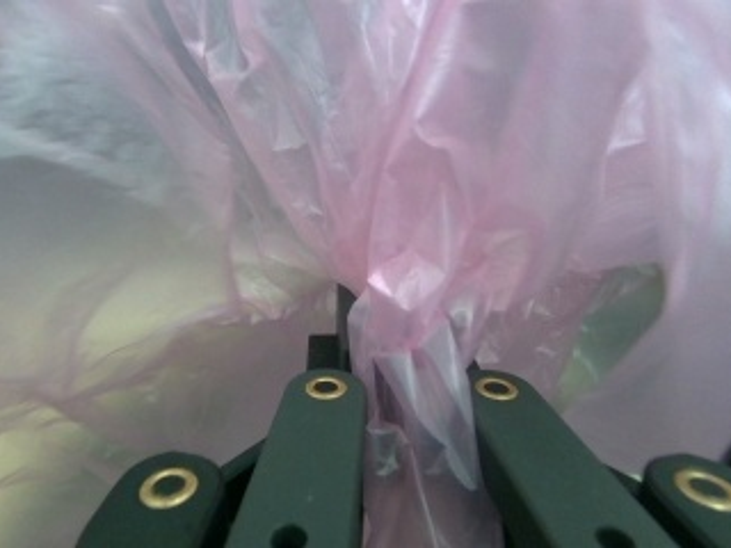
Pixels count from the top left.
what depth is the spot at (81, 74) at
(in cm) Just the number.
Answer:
18.8
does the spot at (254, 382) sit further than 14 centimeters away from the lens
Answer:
Yes
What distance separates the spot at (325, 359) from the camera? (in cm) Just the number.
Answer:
9.1
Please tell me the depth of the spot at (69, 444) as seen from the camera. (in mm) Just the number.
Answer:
179
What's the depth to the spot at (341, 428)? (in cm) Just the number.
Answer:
6.4
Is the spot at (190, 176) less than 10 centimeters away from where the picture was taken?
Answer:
No
